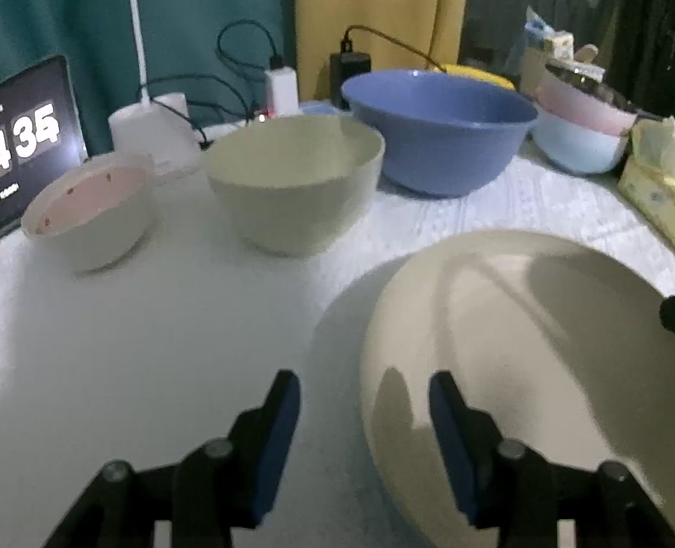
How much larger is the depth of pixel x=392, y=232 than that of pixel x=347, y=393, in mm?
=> 91 mm
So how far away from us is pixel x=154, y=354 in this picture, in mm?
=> 185 mm
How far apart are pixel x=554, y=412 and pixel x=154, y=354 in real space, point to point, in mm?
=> 212 mm
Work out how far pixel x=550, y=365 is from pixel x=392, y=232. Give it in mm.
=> 147 mm
